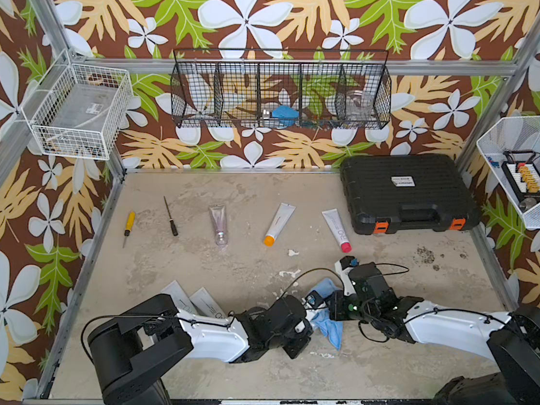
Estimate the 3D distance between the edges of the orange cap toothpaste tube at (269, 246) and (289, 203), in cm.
16.8
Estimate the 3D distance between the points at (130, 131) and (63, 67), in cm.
27.7
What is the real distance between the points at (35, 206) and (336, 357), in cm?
79.8
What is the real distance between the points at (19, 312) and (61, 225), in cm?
24.3
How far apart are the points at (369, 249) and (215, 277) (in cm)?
45.1
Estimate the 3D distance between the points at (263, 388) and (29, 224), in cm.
65.0
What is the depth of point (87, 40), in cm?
91.5
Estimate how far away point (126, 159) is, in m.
1.241
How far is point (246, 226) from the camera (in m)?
1.082
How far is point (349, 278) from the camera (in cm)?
74.7
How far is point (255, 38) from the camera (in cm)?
91.0
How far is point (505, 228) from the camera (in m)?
1.029
